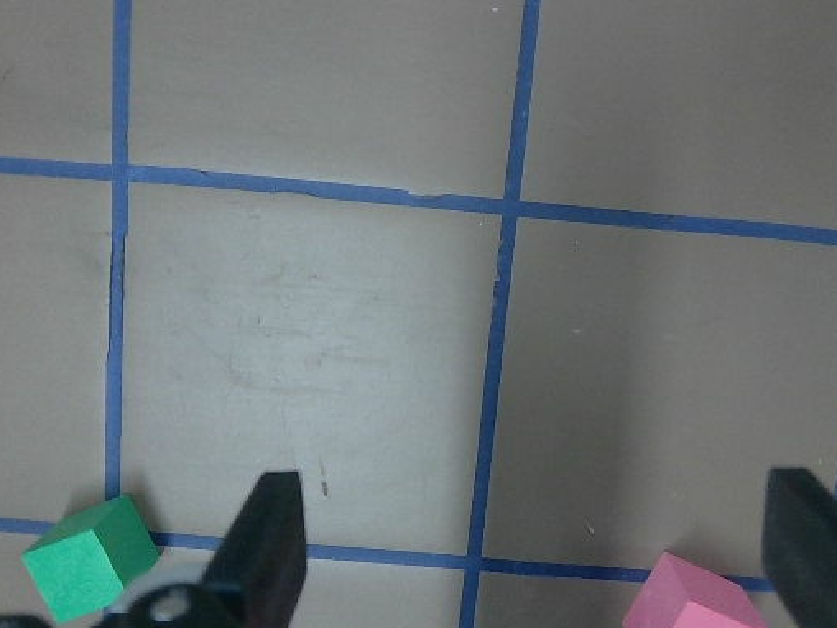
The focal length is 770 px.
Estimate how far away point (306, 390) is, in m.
0.485
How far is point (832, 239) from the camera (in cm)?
47.9
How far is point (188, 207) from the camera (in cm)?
46.4
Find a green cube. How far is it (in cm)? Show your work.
Pixel: (89, 558)
Endpoints: (70, 517), (112, 601)
Size in pixels = √((112 − 70)² + (601 − 517)²) = 94 px
True size ≈ 5.9 cm
Depth = focal length × true size / size in pixels = 770 × 5.9 / 94 = 48.3 cm
